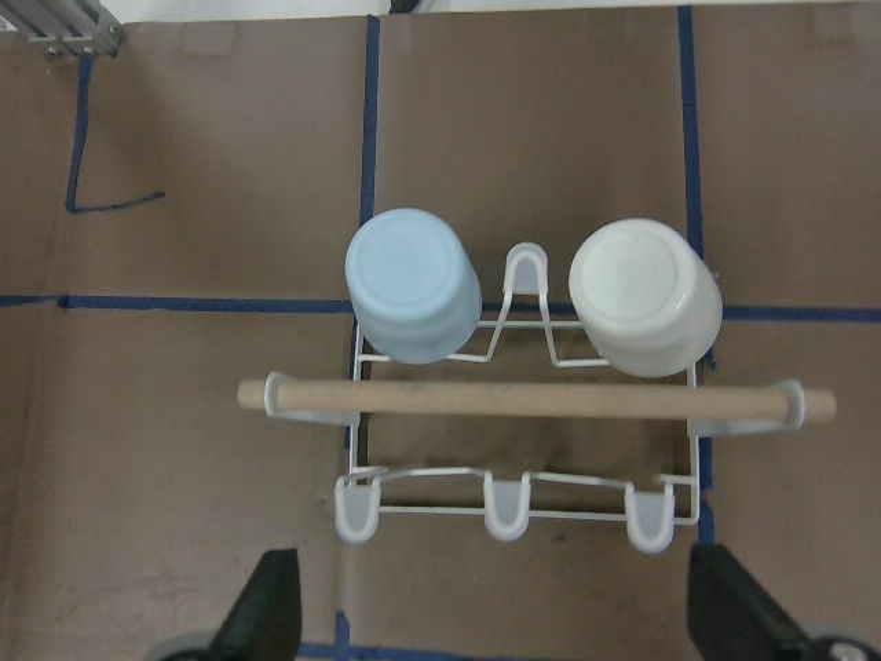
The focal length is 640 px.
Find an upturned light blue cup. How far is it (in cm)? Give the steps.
Location: (409, 282)
Endpoints: (353, 306), (472, 266)
Span in the image = sqrt((472 - 353)^2 + (306 - 266)^2) = 126 px
Real span ≈ 6.1 cm
Distance from the camera = focal length * real span / span in the image = 640 * 6.1 / 126 = 31.0 cm
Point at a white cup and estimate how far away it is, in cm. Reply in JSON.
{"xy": [644, 298], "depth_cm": 29.5}
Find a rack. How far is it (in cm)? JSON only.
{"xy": [523, 512], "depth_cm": 27.9}
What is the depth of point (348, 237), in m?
0.48
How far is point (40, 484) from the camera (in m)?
0.47
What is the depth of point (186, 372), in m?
0.48
